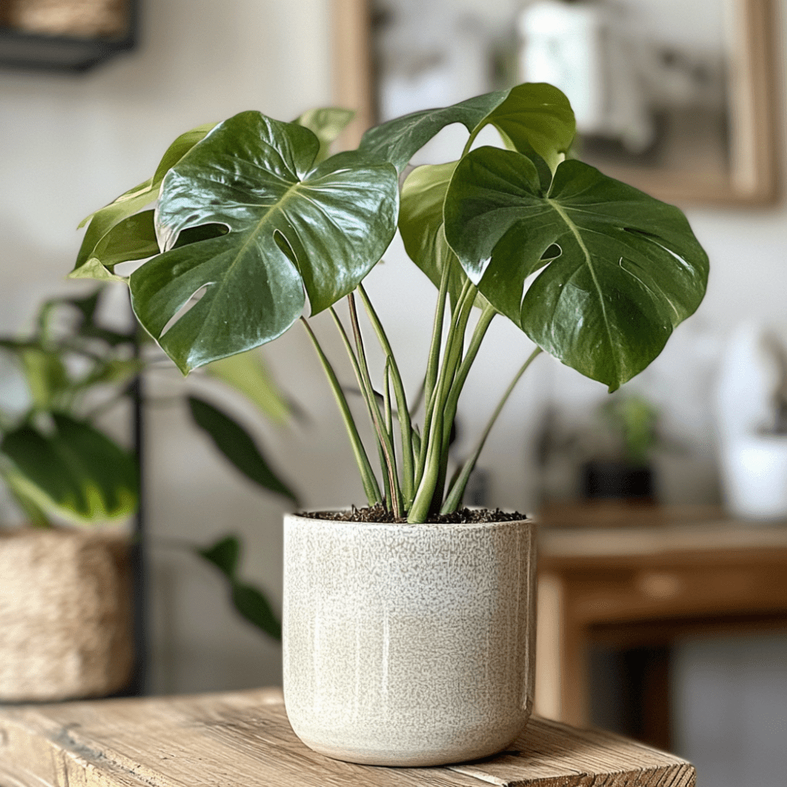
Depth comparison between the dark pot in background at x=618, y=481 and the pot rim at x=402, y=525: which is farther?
The dark pot in background.

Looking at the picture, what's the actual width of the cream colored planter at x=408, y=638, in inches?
6 inches.

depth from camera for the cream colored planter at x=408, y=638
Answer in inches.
38 inches.

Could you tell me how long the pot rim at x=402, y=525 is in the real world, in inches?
6 inches.

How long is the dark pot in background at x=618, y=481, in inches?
4 inches.

